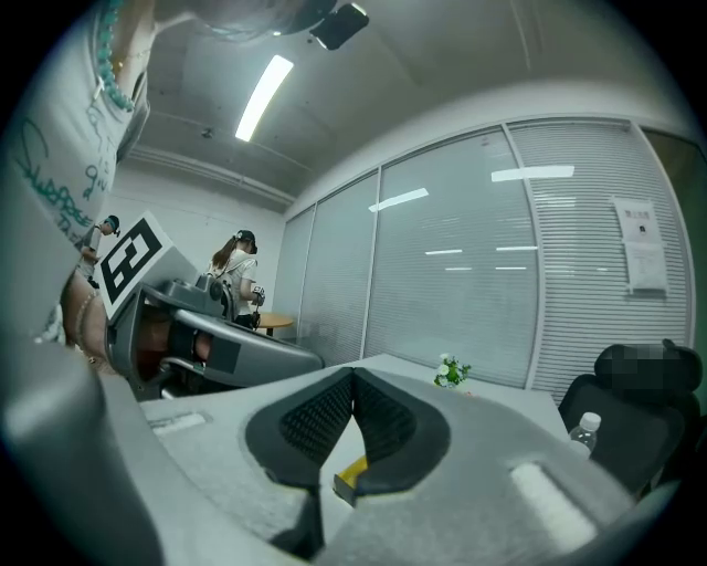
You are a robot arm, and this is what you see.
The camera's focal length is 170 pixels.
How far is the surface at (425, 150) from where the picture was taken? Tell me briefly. 3.7 ft.
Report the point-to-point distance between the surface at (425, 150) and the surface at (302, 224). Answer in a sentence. It comes to 6.5 ft.
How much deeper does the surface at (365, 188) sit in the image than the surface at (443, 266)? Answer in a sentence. The gap is 2.0 ft.
